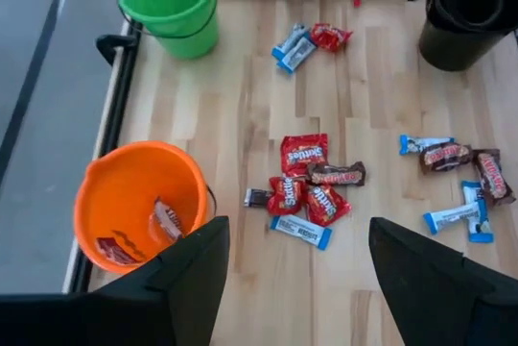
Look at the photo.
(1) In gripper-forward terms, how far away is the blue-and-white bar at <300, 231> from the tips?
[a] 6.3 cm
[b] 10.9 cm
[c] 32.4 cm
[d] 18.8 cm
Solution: c
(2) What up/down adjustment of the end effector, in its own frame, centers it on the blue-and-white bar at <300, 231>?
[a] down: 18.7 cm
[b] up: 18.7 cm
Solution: a
